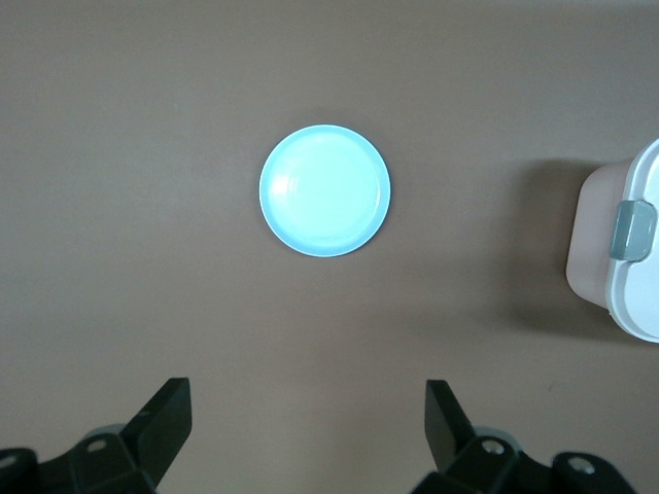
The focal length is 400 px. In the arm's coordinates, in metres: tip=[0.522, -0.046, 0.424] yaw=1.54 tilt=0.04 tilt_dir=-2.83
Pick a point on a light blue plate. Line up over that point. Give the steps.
Light blue plate: pixel (325, 185)
Where the gripper would land: (329, 277)
Error right in the image: about -0.004 m
Error up in the image: about 0.134 m
Image right, in the arm's axes = (cos(yaw), sin(yaw)) = (cos(1.54), sin(1.54)) = (0.031, 1.000)
Image up, in the arm's axes = (-sin(yaw), cos(yaw)) = (-1.000, 0.031)
Move = error right * image right + error up * image up = -0.004 * (0.031, 1.000) + 0.134 * (-1.000, 0.031) = (-0.134, 0.000) m
New position = tip + move = (0.522, -0.046) + (-0.134, 0.000) = (0.388, -0.046) m
Length of the move = sqrt((-0.134)^2 + 0.000^2) = 0.134 m
Lined up already (within 0.02 m)? 0.134 >= 0.02, so no
